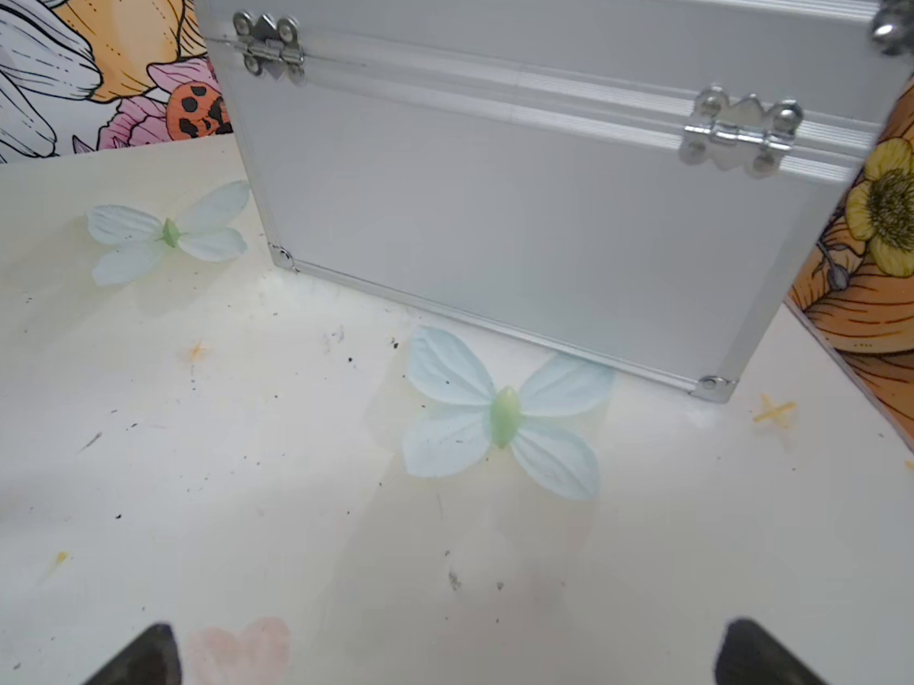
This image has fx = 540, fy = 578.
**Which horizontal and vertical shift centers the end effector on the silver case at (527, 163)?
a: 0.03 m to the right / 0.05 m up
b: 0.03 m to the right / 0.05 m down
c: 0.03 m to the left / 0.05 m up
d: 0.03 m to the left / 0.05 m down**
a

**How far is the silver case at (527, 163) from me, looking through this camera?
a: 0.22 m
b: 0.37 m**
a

